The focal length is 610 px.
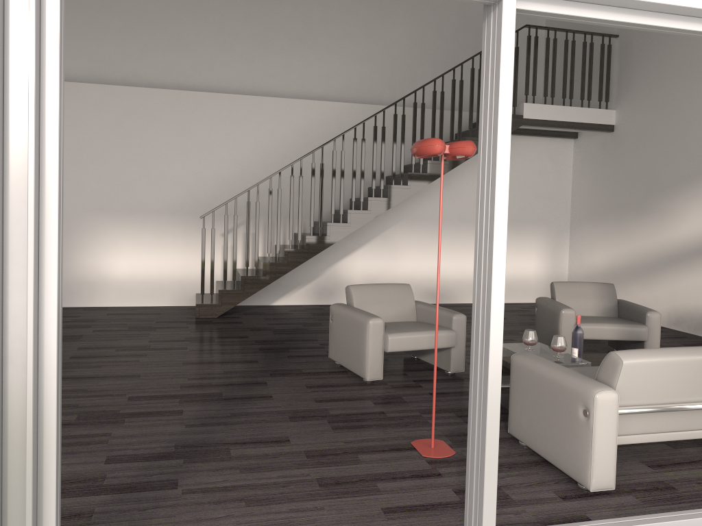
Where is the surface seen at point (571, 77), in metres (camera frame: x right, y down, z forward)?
(3.18, -2.34, 8.76)

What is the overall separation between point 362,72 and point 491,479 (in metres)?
8.56

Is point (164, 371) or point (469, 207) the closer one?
point (164, 371)

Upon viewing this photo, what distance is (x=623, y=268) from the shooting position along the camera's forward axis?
8716 mm

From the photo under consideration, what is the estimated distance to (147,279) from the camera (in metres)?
8.40

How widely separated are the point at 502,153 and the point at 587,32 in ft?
24.9

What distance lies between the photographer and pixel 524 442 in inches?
141

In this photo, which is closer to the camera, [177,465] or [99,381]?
[177,465]

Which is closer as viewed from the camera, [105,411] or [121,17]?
[105,411]

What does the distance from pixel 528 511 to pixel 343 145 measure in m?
5.81

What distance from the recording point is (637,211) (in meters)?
8.47

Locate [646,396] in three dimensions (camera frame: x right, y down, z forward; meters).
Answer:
(1.51, 0.80, 3.10)

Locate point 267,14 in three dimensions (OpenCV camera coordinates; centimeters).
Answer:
(-132, -356, 961)

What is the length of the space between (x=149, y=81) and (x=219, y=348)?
508 centimetres

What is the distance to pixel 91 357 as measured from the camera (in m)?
5.49

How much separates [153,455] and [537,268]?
25.5 ft

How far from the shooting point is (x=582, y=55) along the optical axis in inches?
347

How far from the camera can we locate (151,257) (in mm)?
8400

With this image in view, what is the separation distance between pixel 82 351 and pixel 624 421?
4.68 meters

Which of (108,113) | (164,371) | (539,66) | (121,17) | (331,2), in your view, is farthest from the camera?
(539,66)

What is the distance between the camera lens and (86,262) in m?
8.20

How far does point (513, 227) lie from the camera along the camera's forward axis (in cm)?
974

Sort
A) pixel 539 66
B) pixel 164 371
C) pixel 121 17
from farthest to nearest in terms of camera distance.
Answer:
pixel 539 66 > pixel 121 17 > pixel 164 371
